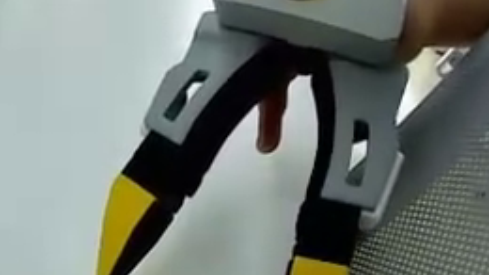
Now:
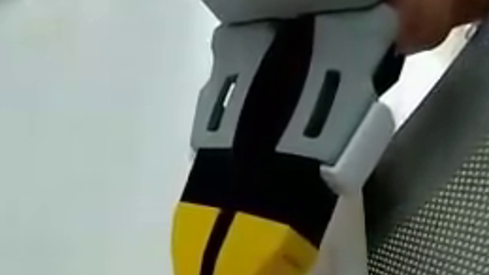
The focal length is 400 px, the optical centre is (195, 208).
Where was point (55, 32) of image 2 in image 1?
[47, 29]
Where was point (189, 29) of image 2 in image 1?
[177, 40]
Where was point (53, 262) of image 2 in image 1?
[47, 249]
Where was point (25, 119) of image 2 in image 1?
[17, 111]
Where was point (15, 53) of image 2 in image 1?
[7, 45]
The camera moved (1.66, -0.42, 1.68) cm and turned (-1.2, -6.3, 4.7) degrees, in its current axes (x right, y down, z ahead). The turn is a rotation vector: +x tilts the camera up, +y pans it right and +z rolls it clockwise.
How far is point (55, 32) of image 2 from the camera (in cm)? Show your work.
Same point in image 1: (47, 29)
Lens distortion: too large to triangulate
Depth ≈ 41.2 cm
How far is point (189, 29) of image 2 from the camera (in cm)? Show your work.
Same point in image 1: (177, 40)
Lens distortion: too large to triangulate
Depth ≈ 38.9 cm
